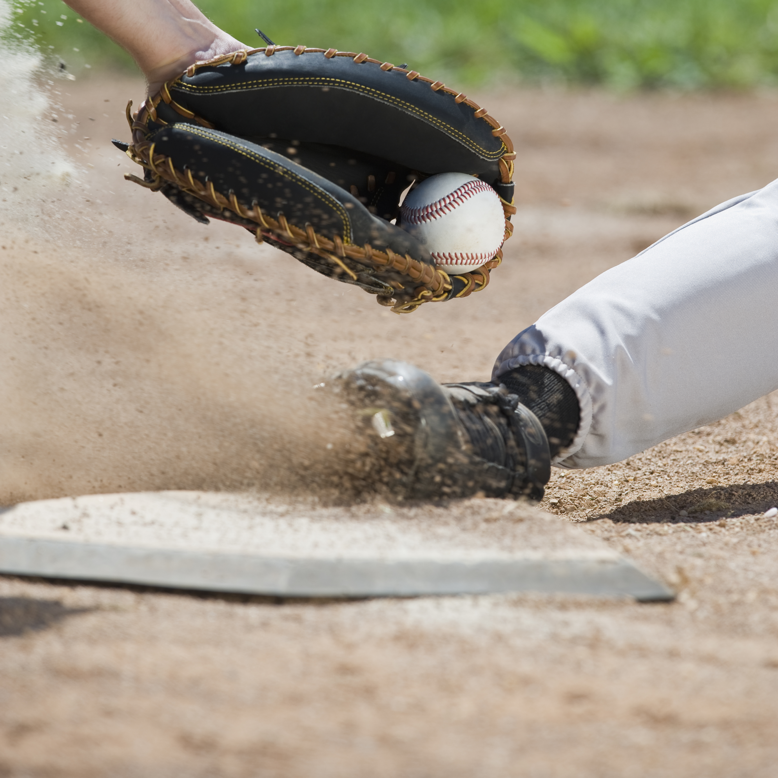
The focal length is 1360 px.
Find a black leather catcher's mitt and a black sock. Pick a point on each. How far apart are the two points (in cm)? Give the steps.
Black leather catcher's mitt: pixel (320, 160), depth ≈ 103.3 cm
Black sock: pixel (547, 402), depth ≈ 95.4 cm
Offset across the image ≈ 24.5 cm
Depth offset = 103.3 - 95.4 = 7.9 cm
Straight-line distance = √(offset across the image² + depth offset²) = √(24.5² + 7.9²) = 25.7 cm
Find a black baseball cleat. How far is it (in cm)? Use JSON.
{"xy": [446, 434], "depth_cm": 88.4}
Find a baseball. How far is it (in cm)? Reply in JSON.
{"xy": [455, 220], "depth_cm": 101.9}
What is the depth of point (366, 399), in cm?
90.5
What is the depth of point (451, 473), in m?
0.893
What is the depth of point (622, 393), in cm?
95.2
